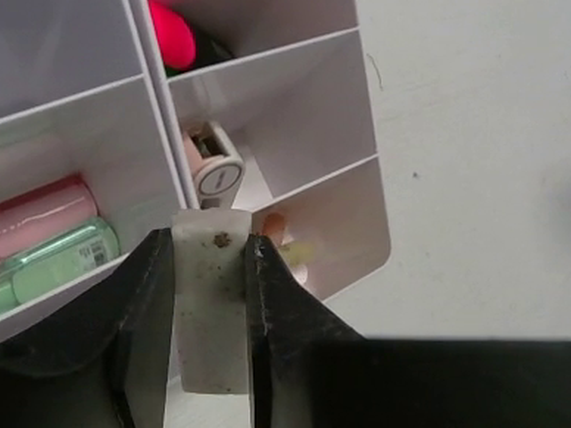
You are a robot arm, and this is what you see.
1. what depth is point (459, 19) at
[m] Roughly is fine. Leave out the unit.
0.46
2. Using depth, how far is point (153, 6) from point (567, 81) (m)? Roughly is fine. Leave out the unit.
0.41
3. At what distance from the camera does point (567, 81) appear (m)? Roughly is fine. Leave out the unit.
0.51
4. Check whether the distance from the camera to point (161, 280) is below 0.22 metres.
Yes
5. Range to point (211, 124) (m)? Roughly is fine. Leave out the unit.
0.25
